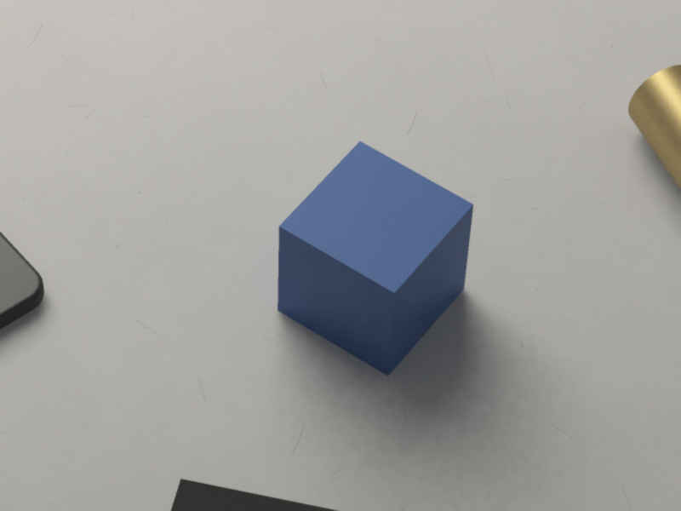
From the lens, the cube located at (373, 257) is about 92.1 cm away.
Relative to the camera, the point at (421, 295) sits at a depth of 93.9 cm.
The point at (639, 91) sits 101.1 cm from the camera.
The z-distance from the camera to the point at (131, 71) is 104.4 cm.
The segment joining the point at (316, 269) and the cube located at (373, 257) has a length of 2.5 cm.
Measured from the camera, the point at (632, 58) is 105.8 cm away.
